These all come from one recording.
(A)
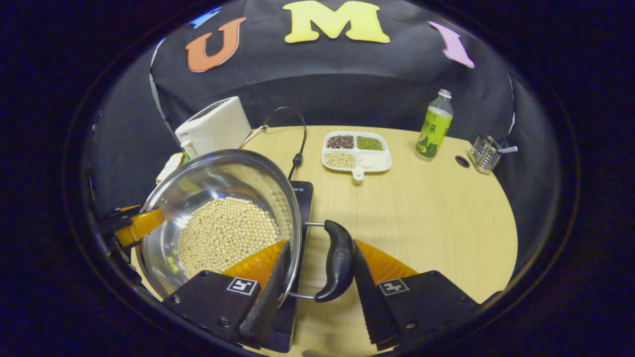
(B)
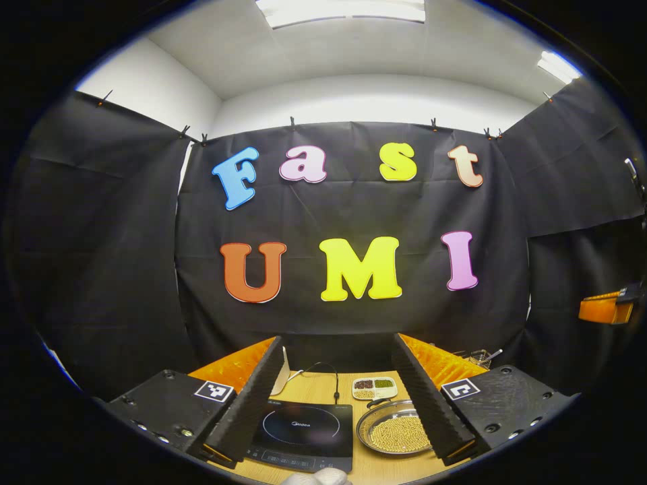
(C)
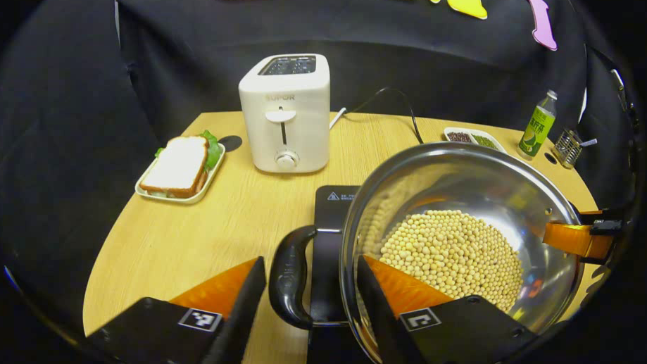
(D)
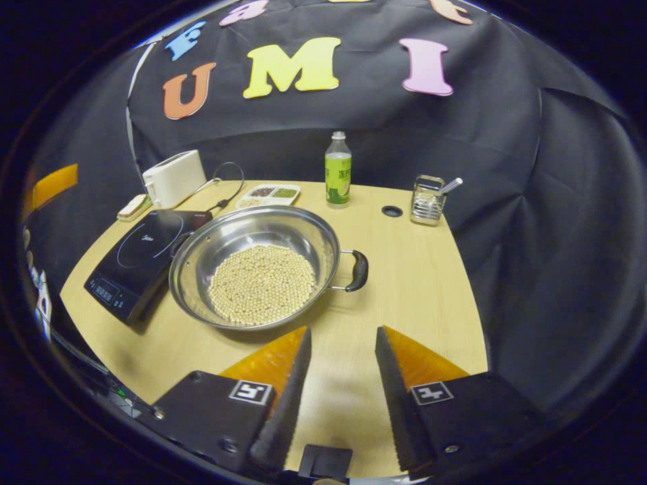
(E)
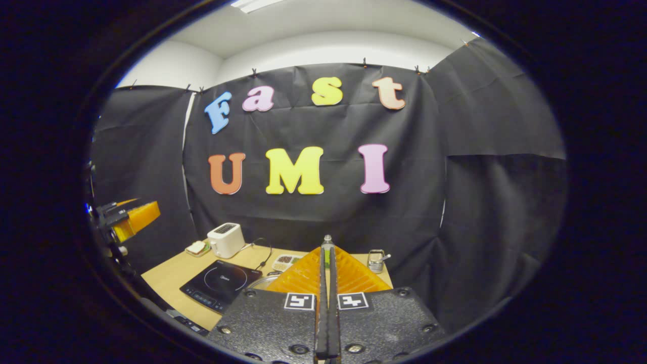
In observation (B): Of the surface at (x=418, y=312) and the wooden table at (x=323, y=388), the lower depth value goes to the wooden table at (x=323, y=388).
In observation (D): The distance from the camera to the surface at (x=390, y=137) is 63.7 cm.
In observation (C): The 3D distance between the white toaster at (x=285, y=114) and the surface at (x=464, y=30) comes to 59.5 cm.
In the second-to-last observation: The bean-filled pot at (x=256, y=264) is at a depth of 39.4 cm.
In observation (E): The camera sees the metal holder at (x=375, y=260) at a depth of 66.6 cm.
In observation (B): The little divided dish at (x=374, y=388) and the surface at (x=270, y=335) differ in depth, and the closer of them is the little divided dish at (x=374, y=388).
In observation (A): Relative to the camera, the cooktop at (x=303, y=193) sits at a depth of 24.6 cm.
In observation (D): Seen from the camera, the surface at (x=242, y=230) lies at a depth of 42.0 cm.
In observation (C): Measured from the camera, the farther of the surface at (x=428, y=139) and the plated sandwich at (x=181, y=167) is the surface at (x=428, y=139).
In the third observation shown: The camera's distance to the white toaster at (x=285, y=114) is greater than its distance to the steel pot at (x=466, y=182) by 4.7 cm.
